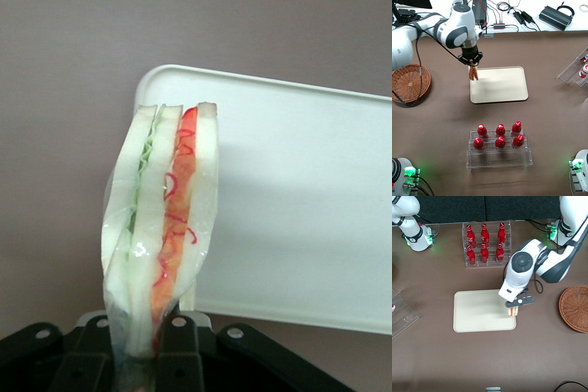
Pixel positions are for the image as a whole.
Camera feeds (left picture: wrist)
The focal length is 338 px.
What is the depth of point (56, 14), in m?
0.331
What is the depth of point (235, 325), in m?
0.111
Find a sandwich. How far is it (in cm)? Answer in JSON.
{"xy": [161, 227], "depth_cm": 14.0}
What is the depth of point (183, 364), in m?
0.089
